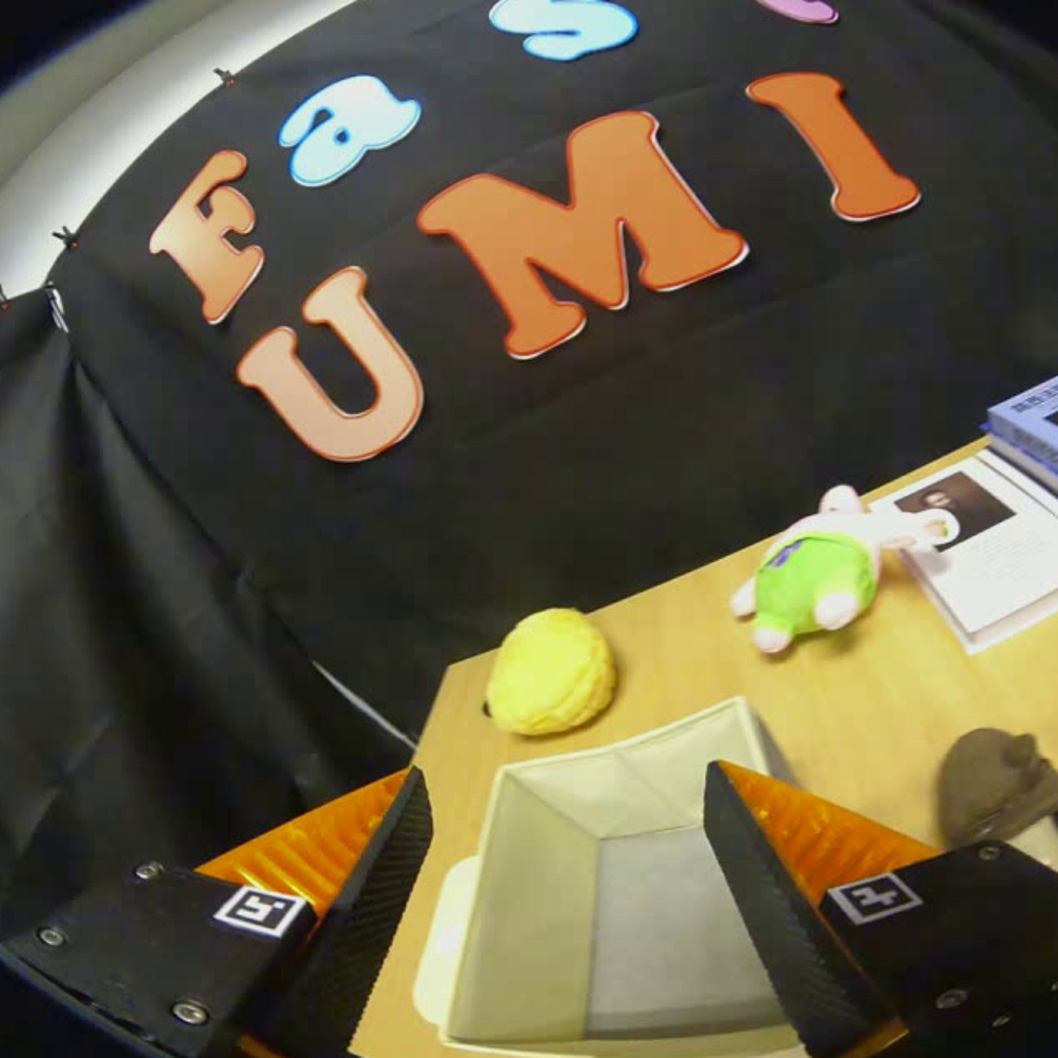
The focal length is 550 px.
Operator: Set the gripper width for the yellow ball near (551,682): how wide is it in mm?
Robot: 142 millimetres
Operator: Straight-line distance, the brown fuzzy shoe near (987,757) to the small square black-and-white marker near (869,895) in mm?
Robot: 354 millimetres
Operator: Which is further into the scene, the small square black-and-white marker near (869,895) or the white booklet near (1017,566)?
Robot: the white booklet
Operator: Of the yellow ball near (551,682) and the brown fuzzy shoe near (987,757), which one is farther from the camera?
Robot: the yellow ball
